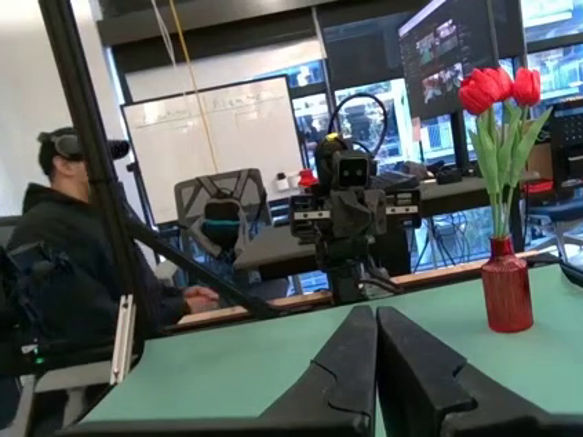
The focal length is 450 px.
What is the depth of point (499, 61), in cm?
104.6
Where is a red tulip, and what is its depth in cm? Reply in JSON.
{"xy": [528, 87], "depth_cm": 55.9}
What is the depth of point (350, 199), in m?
0.587
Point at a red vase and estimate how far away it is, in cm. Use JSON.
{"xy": [503, 270], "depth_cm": 58.5}
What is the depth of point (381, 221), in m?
0.599
